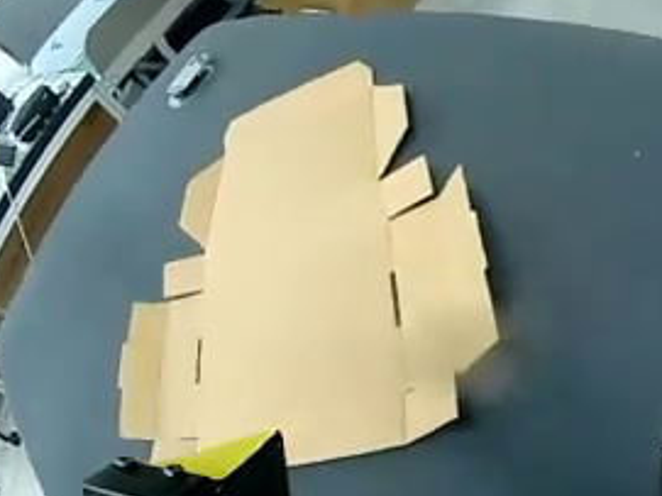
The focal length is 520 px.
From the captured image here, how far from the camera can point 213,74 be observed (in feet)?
2.414

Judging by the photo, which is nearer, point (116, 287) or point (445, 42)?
point (445, 42)

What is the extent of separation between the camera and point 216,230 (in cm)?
51.4

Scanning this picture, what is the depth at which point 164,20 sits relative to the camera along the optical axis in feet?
6.087

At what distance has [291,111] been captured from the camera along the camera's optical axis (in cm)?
55.3

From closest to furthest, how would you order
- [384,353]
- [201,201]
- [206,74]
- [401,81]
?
[384,353] → [401,81] → [201,201] → [206,74]

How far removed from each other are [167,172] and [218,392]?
0.339 metres

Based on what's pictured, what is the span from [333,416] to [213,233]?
0.812ft

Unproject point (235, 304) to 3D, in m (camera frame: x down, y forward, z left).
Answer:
(0.048, 0.446, 0.085)

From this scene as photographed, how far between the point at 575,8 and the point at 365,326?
63.41 inches

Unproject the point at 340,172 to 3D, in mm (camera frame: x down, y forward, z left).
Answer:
(-67, 456, -7)

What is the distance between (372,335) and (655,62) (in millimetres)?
314

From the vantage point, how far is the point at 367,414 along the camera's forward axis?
1.066ft

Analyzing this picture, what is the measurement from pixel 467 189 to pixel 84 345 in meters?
0.477

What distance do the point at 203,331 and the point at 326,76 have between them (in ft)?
0.972

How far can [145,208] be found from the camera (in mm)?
628

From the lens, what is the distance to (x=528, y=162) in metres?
0.355

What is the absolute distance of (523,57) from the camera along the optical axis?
41.6 cm

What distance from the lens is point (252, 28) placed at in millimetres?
758

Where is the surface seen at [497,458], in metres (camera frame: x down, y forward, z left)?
(0.121, 0.266, -0.090)

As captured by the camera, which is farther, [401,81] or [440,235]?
[401,81]

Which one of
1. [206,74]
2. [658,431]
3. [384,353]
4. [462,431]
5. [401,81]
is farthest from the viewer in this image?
[206,74]

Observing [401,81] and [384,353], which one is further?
[401,81]
